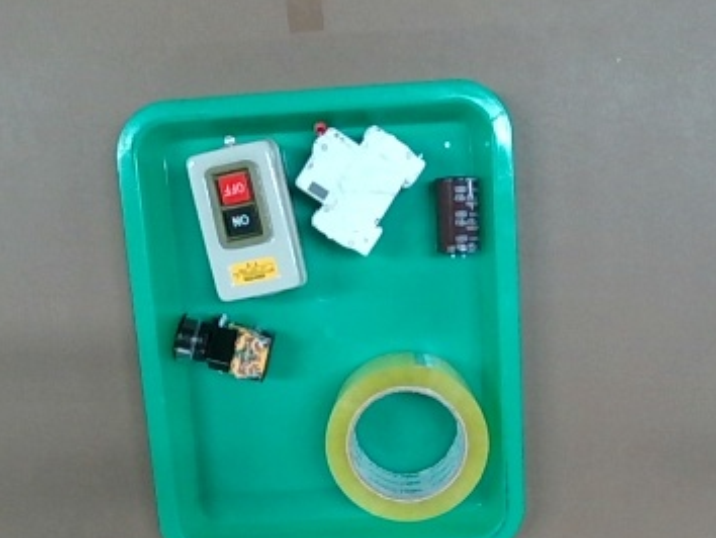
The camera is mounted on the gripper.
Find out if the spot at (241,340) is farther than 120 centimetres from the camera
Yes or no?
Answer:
no
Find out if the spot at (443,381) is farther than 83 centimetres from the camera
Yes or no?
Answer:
no
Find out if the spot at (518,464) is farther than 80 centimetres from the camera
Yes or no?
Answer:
no
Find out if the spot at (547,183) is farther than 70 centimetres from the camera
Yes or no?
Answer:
no
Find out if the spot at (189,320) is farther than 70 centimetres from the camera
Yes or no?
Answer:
no
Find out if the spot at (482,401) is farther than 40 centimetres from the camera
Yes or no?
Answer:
yes
